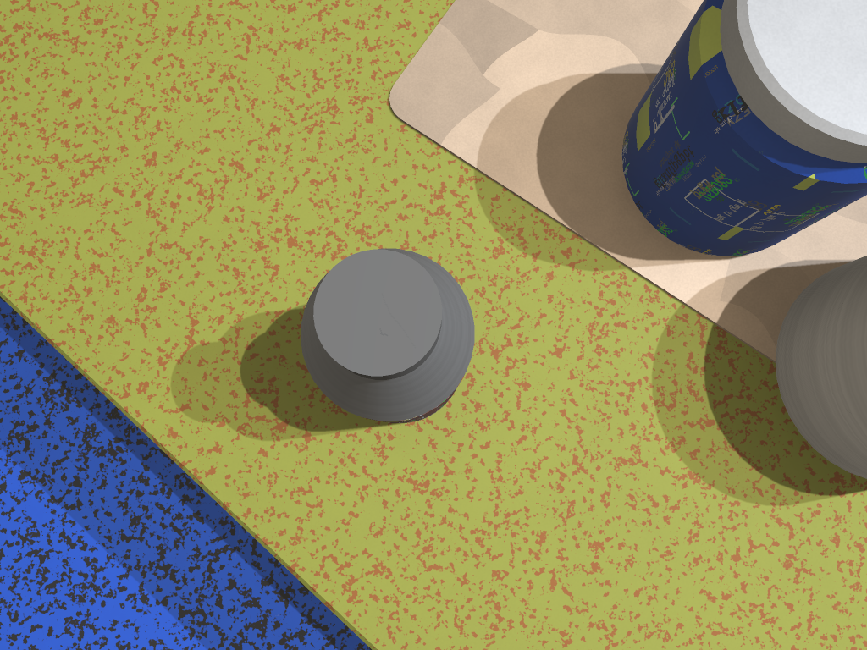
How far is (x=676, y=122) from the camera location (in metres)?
0.232

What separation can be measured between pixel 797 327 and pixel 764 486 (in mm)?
63

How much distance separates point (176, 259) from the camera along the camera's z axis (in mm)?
296

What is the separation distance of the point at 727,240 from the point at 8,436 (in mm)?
895

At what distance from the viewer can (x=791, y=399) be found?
0.914 ft

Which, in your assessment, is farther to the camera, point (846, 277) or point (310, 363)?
point (846, 277)

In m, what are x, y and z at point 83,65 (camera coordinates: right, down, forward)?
(-0.149, -0.110, 0.308)

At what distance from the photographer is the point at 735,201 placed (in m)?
0.234

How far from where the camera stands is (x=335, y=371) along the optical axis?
7.43 inches

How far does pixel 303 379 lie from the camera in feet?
0.947

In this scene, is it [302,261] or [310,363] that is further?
[302,261]

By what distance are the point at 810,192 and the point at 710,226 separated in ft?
0.161

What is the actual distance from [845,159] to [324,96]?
19.9cm

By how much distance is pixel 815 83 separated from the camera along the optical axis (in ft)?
0.609

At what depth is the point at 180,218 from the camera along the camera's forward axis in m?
0.298

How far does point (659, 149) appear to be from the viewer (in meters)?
0.251

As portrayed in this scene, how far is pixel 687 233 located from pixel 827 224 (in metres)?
0.068

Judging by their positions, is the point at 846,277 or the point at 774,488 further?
the point at 774,488

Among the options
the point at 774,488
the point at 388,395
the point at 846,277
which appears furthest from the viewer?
the point at 774,488

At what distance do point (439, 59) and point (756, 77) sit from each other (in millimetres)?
151

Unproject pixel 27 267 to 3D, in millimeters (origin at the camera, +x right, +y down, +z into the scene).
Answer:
(-165, -24, 295)

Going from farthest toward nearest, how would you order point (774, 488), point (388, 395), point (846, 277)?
point (774, 488) → point (846, 277) → point (388, 395)

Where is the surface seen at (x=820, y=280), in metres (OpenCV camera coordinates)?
(0.152, -0.017, 0.285)
